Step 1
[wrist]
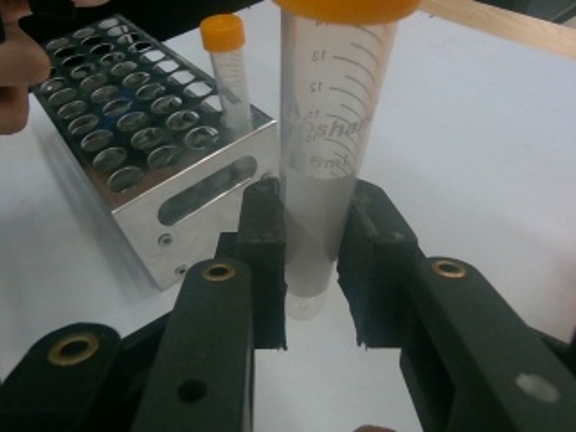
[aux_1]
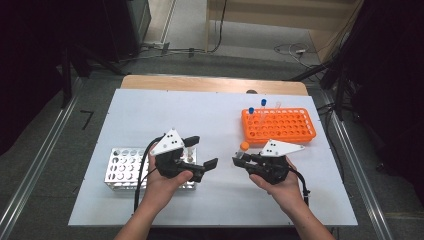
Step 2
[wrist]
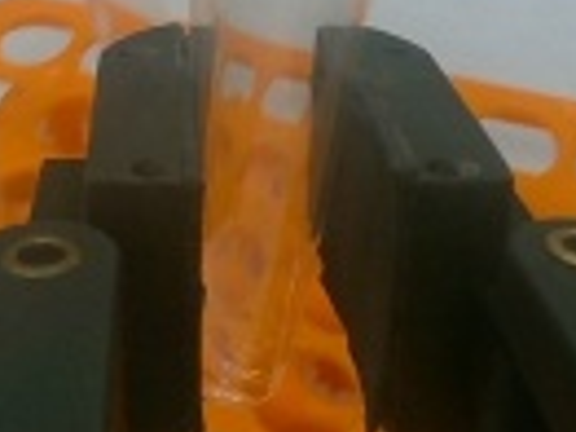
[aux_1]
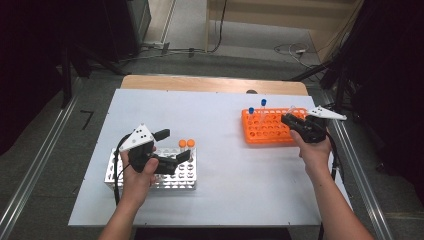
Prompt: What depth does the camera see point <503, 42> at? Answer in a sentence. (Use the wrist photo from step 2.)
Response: Its depth is about 29.0 centimetres.

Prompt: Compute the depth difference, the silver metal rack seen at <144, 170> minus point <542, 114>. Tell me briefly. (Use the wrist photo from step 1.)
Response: Something like -10.5 centimetres.

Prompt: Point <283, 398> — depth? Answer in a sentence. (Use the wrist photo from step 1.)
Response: That's 19.1 centimetres.

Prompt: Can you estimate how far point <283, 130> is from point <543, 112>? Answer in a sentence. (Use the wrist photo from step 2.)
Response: It comes to 13.1 centimetres.

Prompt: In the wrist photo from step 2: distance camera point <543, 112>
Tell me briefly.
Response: Roughly 20.5 centimetres from the viewpoint.

